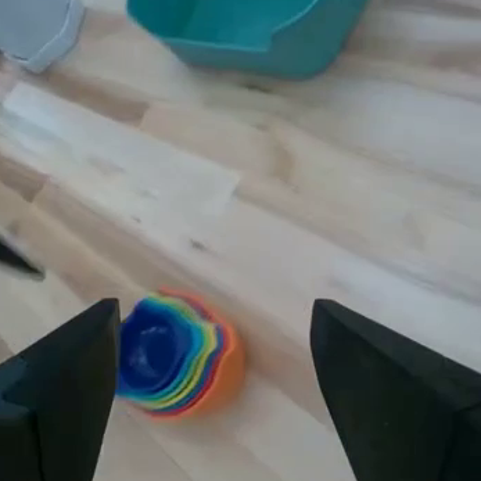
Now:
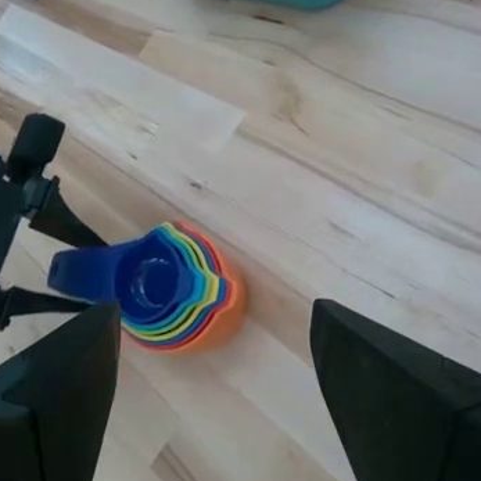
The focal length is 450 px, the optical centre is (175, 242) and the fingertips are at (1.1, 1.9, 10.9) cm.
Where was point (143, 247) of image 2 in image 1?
[141, 315]
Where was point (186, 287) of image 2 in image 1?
[185, 347]
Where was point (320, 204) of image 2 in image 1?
[317, 260]
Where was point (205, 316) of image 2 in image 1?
[209, 370]
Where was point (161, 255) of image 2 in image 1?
[159, 323]
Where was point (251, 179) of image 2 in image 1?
[250, 238]
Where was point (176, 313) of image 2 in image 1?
[180, 377]
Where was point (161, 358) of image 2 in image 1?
[170, 425]
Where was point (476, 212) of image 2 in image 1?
[466, 263]
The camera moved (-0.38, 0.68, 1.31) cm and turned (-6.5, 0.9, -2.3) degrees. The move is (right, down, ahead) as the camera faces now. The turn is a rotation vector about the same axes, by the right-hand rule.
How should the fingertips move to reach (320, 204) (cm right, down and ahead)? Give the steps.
Match in image 1: (317, 260)
Lens distortion: small, but the parallax is too slight for a reliable depth
Estimated depth ≈ 32.0 cm
Right of the camera = (x - centre x) · depth / focal length = (320 - 175) · 32.0 / 450 = 10.3 cm
Down from the camera = (y - centre y) · depth / focal length = (204 - 242) · 32.0 / 450 = -2.7 cm
Offset = (right, down, depth) - fingertips = (10.3, -2.7, 32.0) - (1.1, 1.9, 10.9) = (9.2, -4.6, 21.1) cm
If I closed now, would that point be between the fingertips? no
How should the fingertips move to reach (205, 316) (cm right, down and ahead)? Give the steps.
Match in image 1: (209, 370)
Lens distortion: small
With the camera's turn undone = (209, 370) rotated by (6.5, -0.9, 2.3) degrees = (197, 317)
Shift in x = 197 - 205 = -8 px, too small to triangulate
Estimated depth ≈ 27.5 cm
Right of the camera = (x - centre x) · depth / focal length = (205 - 175) · 27.5 / 450 = 1.8 cm
Down from the camera = (y - centre y) · depth / focal length = (316 - 242) · 27.5 / 450 = 4.5 cm
Offset = (right, down, depth) - fingertips = (1.8, 4.5, 27.5) - (1.1, 1.9, 10.9) = (0.7, 2.6, 16.6) cm
If I closed now, would that point be between the fingertips? no
